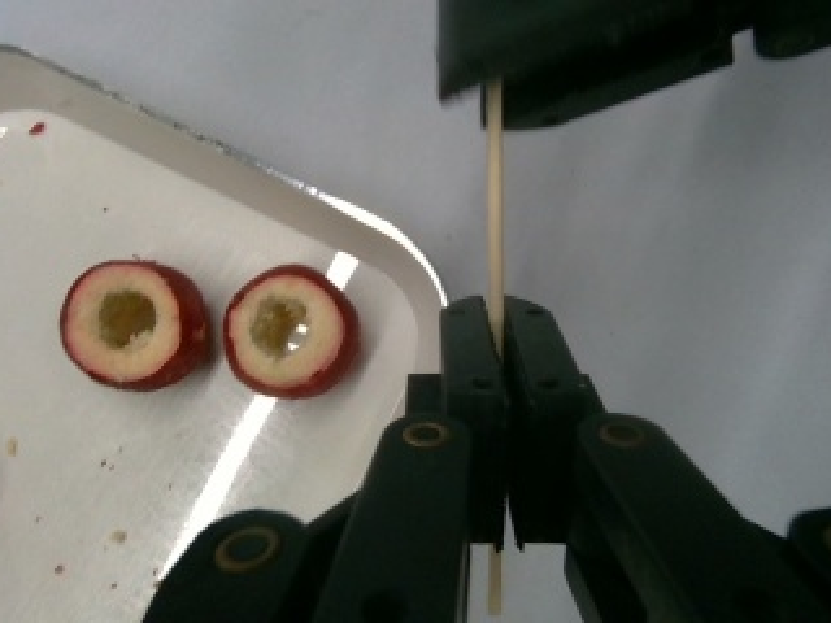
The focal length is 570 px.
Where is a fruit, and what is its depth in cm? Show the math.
Pixel: (289, 317)
Endpoints: (245, 289), (335, 379)
Span in the image = sqrt((335 - 245)^2 + (379 - 289)^2) = 127 px
Physical span ≈ 2.8 cm
Depth = focal length * physical span / span in the image = 570 * 2.8 / 127 = 12.6 cm
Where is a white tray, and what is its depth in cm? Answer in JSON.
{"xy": [102, 468], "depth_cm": 13.7}
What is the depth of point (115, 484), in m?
0.137
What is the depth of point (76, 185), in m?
0.145
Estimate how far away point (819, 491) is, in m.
0.145
